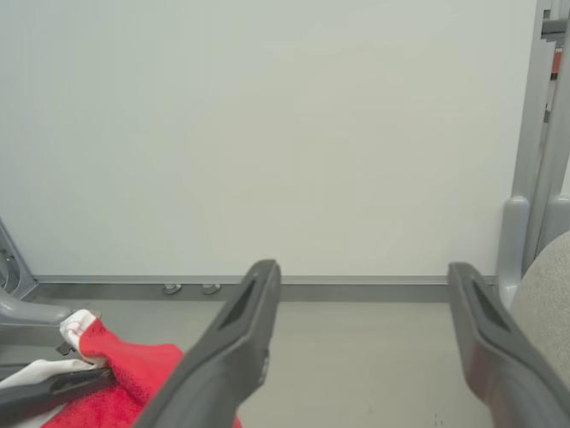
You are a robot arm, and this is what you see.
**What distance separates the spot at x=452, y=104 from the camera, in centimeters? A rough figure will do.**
Roughly 56 centimeters.

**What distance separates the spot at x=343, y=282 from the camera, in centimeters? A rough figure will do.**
Roughly 75 centimeters.

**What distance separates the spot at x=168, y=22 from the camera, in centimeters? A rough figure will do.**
Roughly 61 centimeters.

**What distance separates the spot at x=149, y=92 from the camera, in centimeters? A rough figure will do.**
Roughly 66 centimeters.

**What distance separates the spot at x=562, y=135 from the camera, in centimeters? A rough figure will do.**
Roughly 54 centimeters.

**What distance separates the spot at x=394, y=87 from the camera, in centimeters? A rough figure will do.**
Roughly 57 centimeters.

